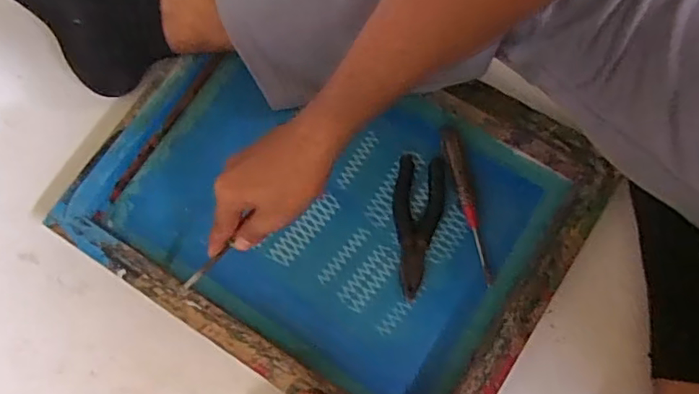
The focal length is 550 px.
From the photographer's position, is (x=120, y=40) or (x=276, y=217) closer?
(x=276, y=217)

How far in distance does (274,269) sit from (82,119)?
0.893 ft

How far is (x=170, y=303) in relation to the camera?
514 mm

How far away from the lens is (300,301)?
21.71 inches

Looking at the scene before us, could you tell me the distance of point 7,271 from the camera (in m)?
0.553

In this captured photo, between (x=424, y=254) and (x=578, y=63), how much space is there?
227 millimetres

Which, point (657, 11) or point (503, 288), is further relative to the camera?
point (503, 288)

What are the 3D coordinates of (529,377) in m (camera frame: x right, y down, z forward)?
(0.174, 0.175, 0.530)

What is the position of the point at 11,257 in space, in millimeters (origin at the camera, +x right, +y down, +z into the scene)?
(-352, 63, 558)

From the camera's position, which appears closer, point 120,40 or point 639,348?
point 639,348

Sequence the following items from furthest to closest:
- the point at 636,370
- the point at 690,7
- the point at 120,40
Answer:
the point at 120,40, the point at 636,370, the point at 690,7

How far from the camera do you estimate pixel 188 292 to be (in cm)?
51.7

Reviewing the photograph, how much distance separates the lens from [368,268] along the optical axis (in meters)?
0.561

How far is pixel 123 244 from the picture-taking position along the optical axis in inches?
20.99

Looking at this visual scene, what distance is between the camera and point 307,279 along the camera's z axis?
55.7cm

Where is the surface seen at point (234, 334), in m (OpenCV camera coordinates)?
(-0.108, 0.129, 0.506)

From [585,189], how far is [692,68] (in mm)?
153

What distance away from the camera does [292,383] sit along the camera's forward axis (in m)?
0.492

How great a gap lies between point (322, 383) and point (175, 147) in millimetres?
293

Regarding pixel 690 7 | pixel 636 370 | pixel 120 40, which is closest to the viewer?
pixel 690 7

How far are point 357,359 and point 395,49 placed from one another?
0.993ft

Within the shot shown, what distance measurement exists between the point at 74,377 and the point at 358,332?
28.6 centimetres

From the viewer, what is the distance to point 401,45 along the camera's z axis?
38.3 cm
